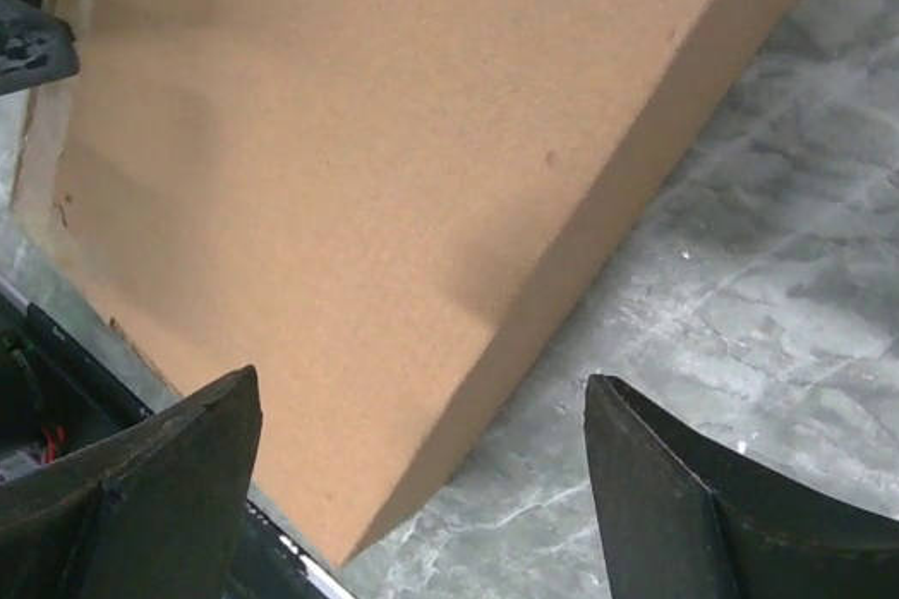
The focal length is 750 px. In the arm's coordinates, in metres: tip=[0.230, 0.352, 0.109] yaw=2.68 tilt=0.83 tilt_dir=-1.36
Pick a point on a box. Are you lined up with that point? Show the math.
Box: at (355, 145)
Where the gripper would land if lowered straight down: (533, 332)
Error right in the image ~ -0.041 m
Error up in the image ~ 0.045 m
Image right, in the arm's axes = (cos(yaw), sin(yaw)) = (cos(2.68), sin(2.68)) = (-0.895, 0.445)
Image up, in the arm's axes = (-sin(yaw), cos(yaw)) = (-0.445, -0.895)
Move = error right * image right + error up * image up = -0.041 * (-0.895, 0.445) + 0.045 * (-0.445, -0.895) = (0.017, -0.059) m
Target = tip + move = (0.230, 0.352) + (0.017, -0.059) = (0.247, 0.293) m
Distance to move = sqrt(0.017**2 + (-0.059)**2) = 0.061 m
Lined up (within 0.02 m)? 0.061 >= 0.02, so no
